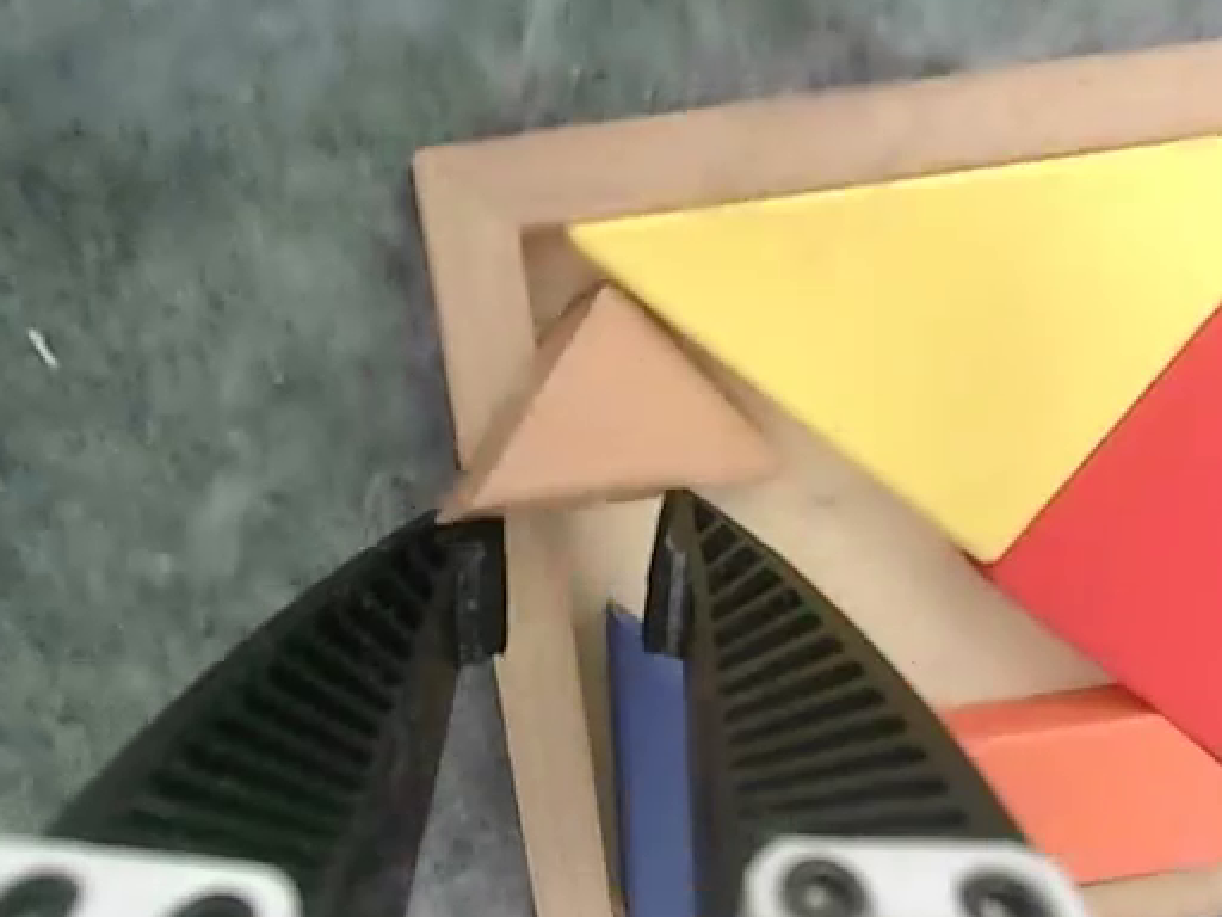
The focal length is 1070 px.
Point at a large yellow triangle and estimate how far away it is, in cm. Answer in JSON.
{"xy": [958, 325], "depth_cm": 12.6}
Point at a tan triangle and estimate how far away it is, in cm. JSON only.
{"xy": [612, 416], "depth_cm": 11.9}
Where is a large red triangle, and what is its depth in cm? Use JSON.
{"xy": [1180, 557], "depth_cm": 13.7}
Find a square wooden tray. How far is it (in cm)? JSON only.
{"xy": [502, 199], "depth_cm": 11.7}
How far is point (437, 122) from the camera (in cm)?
12.1
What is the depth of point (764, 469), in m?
0.125
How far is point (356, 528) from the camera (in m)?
0.132
